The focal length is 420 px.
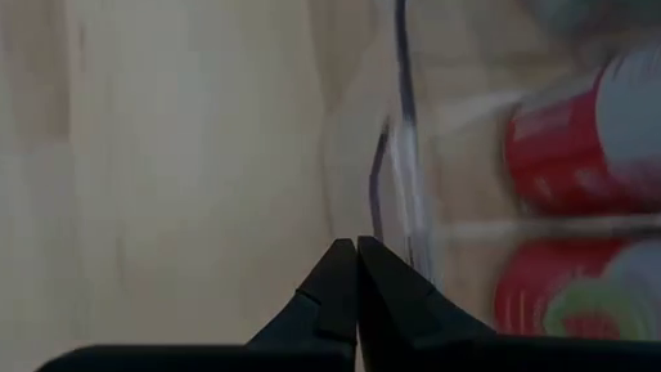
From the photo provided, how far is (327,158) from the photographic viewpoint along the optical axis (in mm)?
192

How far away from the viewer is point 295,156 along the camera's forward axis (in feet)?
0.617

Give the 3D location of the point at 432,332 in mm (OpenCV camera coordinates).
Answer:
(14, 21, 61)

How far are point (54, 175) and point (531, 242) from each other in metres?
0.217

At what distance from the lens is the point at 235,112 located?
0.602ft

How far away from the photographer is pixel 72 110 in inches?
6.53

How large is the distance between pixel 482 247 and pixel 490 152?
0.157ft

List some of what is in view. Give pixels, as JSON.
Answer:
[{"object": "curved clear tray wall", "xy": [403, 142]}]

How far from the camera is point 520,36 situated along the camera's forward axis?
227 millimetres

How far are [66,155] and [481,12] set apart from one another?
212 mm

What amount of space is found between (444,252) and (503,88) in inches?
3.61

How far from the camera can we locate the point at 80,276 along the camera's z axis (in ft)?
0.525

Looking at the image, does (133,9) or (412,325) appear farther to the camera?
(133,9)

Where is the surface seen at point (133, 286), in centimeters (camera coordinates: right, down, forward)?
(-8.0, 4.1, 16.5)

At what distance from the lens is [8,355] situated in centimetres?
15.1

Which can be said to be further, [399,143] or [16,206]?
[399,143]

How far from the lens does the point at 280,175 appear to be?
186 mm

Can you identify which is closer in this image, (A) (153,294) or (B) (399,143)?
(A) (153,294)
